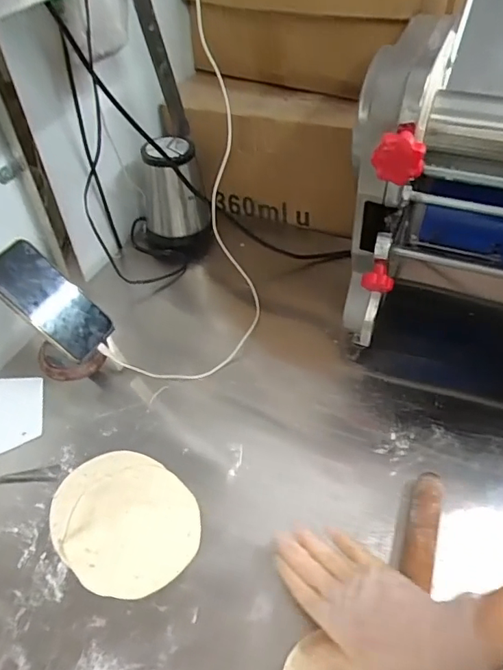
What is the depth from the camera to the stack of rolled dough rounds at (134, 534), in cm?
53.8
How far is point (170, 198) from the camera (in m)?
0.771
